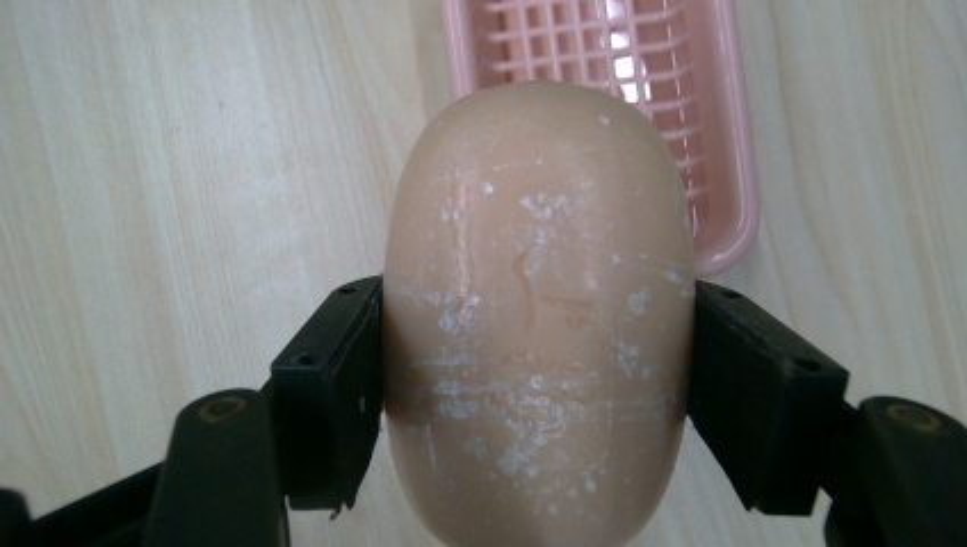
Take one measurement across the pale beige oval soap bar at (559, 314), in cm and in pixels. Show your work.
Actual size ≈ 4.9 cm
Edges: (384, 314), (689, 314)
Size in the image = 689 − 384 = 305 px
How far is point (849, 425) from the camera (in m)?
0.064
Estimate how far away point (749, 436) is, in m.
0.070
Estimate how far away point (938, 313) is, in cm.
17.7
